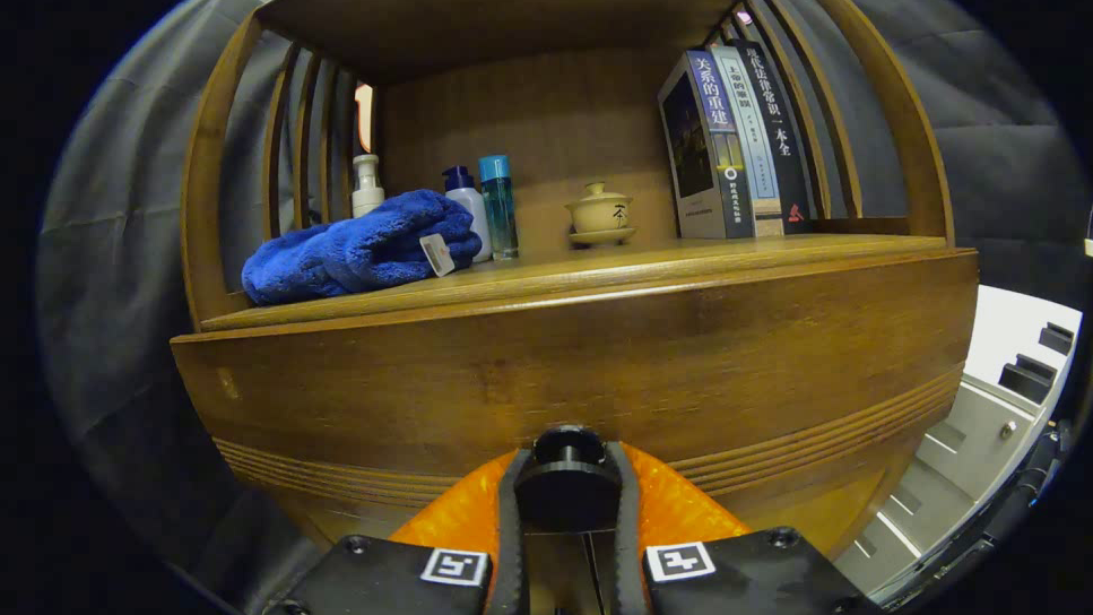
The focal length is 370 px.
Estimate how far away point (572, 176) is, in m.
0.513
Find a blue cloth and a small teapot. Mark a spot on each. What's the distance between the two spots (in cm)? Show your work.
Blue cloth: pixel (350, 256), depth: about 20.1 cm
Small teapot: pixel (601, 210), depth: about 42.8 cm
Gap across the image: about 20.0 cm
Depth gap = 42.8 - 20.1 = 22.7 cm
Straight-line distance = sqrt(gap across the image^2 + depth gap^2) = sqrt(20.0^2 + 22.7^2) = 30.3 cm
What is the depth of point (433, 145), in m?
0.505
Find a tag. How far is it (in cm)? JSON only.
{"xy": [436, 250], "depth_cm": 28.9}
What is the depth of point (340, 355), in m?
0.165
